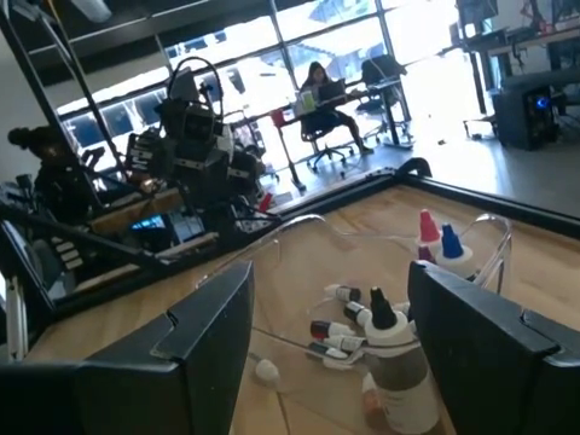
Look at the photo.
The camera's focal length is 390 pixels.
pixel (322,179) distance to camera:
364 cm.
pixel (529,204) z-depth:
50 cm.
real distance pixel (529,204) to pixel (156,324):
55 cm.
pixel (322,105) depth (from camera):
392 cm.
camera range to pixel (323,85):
392 cm.
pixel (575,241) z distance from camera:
42 cm.
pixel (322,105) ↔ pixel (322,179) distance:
81 cm.
